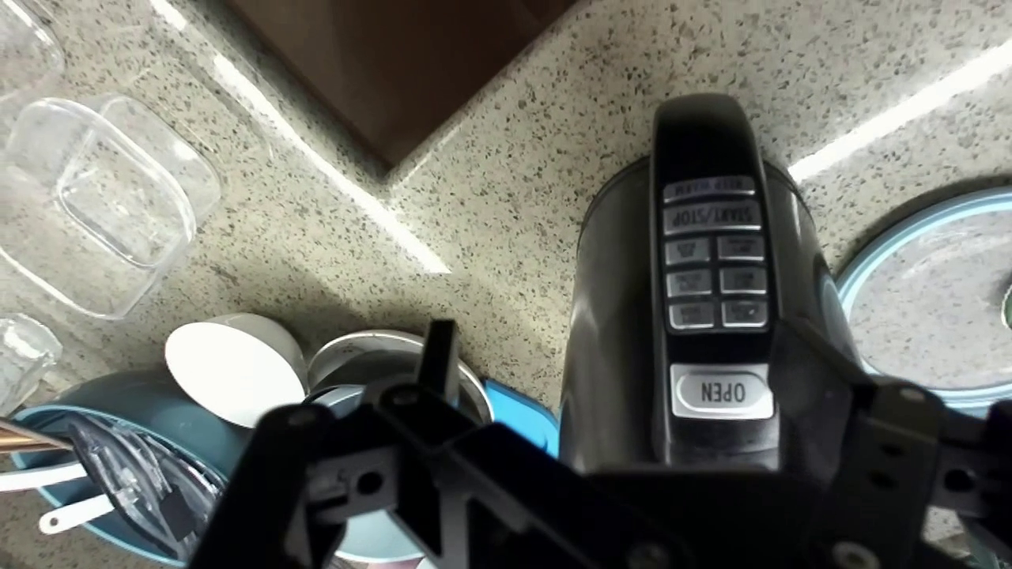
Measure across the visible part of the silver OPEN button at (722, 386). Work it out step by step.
Actual size ≈ 1.7 cm
Edge pixels: (722, 367), (722, 420)
Apparent size = 420 - 367 = 53 px
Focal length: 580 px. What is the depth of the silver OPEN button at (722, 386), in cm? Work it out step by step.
Distance = focal length × actual size / apparent size = 580 × 1.7 / 53 = 18.6 cm
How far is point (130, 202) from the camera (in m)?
0.488
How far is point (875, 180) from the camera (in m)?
0.355
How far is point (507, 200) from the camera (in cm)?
41.5
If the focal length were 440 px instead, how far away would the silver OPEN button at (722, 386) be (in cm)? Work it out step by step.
Distance = focal length × actual size / apparent size = 440 × 1.7 / 53 = 14.1 cm
